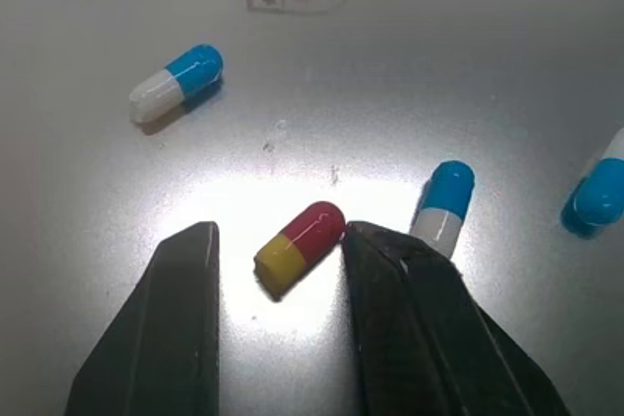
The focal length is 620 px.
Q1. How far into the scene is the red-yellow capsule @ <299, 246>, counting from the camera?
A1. 4 inches

